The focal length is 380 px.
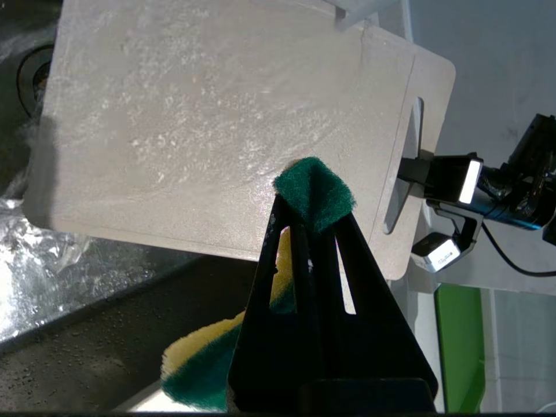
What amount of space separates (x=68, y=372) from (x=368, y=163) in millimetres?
355

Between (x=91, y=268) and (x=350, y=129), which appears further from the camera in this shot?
(x=91, y=268)

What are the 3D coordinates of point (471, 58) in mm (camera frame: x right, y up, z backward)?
(281, 218, -554)

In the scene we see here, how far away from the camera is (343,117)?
376mm

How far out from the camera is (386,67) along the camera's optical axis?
38.8 cm

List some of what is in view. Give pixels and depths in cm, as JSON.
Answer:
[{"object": "drain", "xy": [32, 76], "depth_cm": 43.7}]

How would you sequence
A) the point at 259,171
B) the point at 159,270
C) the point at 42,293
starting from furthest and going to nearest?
the point at 159,270, the point at 42,293, the point at 259,171

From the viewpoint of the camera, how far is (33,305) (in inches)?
16.67

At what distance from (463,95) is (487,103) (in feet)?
0.118

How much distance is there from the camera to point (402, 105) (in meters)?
0.398

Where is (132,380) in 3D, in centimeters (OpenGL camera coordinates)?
(-13.4, -15.9, -34.4)

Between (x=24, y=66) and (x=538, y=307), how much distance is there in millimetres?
1129

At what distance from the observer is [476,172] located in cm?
36.0

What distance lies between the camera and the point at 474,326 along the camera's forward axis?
990mm

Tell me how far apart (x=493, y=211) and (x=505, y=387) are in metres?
0.896

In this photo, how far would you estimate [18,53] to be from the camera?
426 millimetres

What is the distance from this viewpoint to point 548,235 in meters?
0.383

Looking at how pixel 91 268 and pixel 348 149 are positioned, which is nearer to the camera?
pixel 348 149
